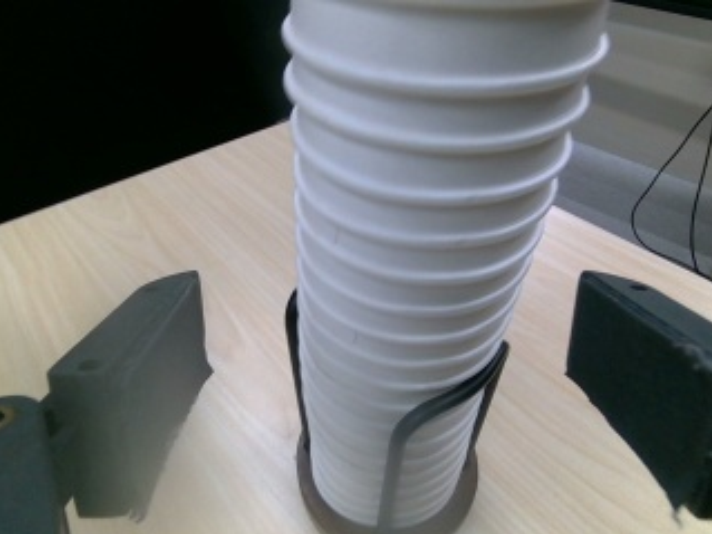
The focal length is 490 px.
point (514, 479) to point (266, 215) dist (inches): 12.7
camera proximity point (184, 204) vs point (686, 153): point (184, 204)
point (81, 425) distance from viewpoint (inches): 2.6
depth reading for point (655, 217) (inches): 57.3
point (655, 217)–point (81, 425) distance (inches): 66.0
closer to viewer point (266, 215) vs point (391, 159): point (391, 159)
